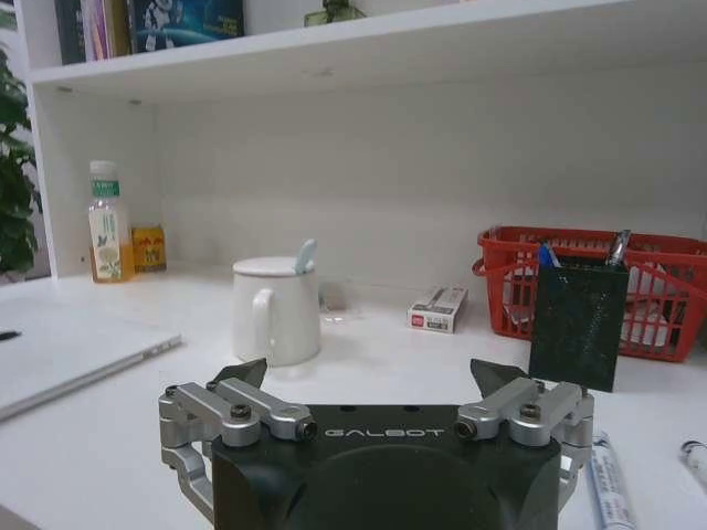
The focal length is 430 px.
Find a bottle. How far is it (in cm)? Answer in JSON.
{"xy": [112, 243], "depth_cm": 72.2}
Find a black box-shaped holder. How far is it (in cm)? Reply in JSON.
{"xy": [580, 298], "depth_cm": 37.7}
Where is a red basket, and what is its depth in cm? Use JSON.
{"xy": [666, 298], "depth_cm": 42.4}
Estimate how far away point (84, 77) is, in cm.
65.8
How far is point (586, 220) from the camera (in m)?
0.60
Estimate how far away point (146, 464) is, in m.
0.28
